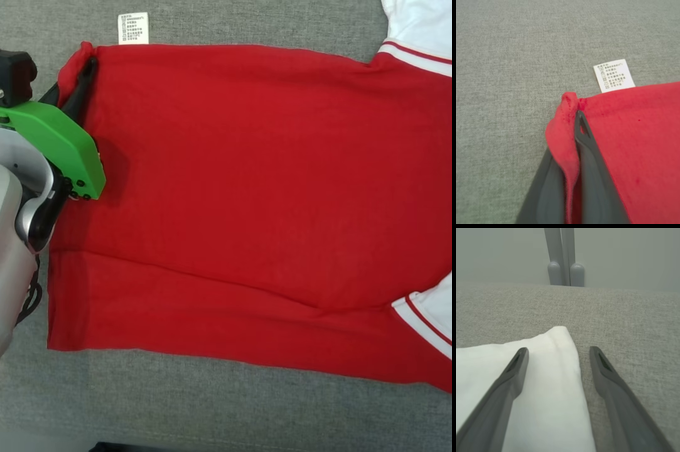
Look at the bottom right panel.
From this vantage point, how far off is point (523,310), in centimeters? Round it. 17
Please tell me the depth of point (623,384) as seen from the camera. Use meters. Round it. 0.08
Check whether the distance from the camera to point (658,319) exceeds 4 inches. yep
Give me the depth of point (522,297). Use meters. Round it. 0.18
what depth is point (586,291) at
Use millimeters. 186
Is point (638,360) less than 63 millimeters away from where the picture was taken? nope
